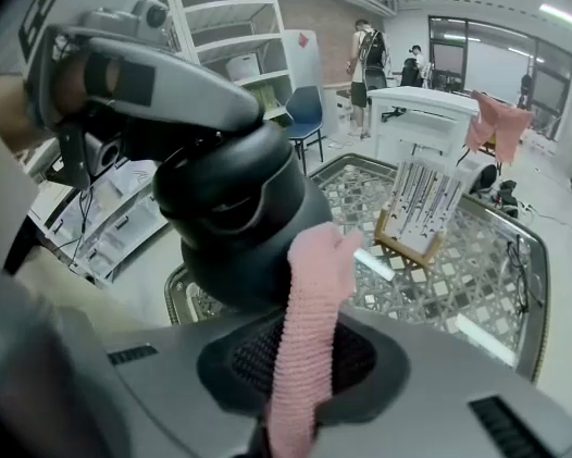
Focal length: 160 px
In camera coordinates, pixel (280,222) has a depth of 4 in.
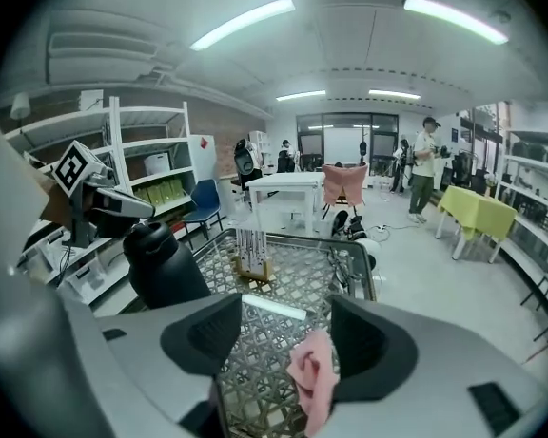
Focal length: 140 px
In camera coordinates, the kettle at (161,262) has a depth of 8 in.
